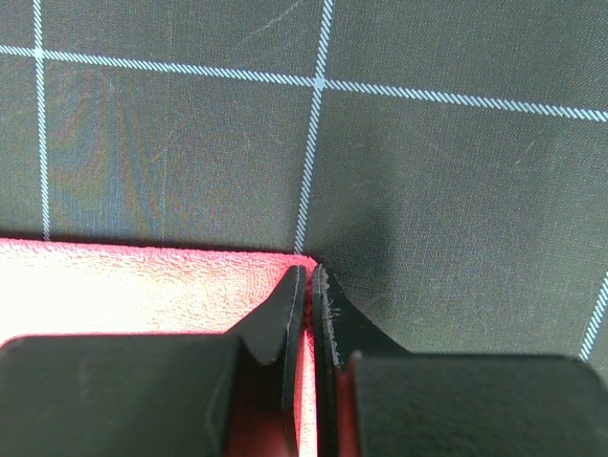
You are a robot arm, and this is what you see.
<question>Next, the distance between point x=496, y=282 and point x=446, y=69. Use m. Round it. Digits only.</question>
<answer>0.07</answer>
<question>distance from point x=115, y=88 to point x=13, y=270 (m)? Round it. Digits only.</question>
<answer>0.09</answer>
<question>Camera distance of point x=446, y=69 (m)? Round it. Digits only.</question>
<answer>0.13</answer>
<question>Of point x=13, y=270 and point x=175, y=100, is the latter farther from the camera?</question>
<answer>Nope.</answer>
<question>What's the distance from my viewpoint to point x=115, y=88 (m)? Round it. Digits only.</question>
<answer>0.15</answer>
